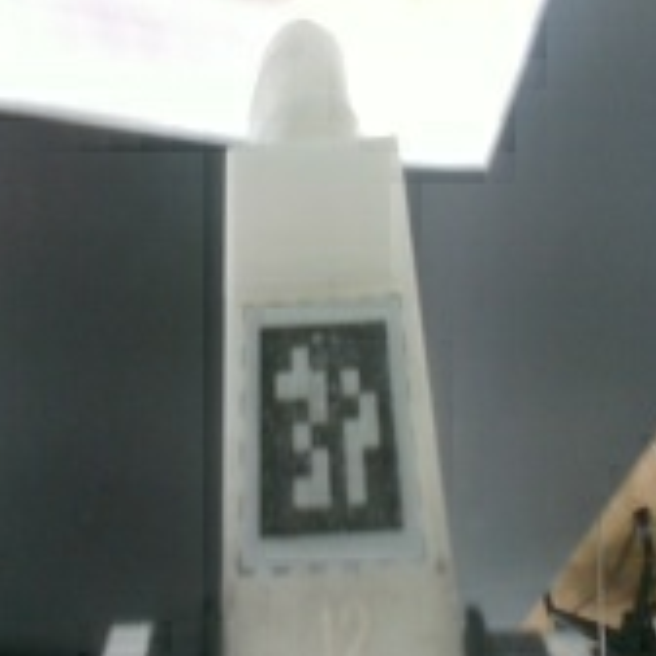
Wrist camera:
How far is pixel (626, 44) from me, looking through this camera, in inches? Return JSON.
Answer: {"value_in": 7.8}
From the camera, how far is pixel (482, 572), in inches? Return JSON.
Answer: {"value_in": 15.5}
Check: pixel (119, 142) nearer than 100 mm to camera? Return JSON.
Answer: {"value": false}
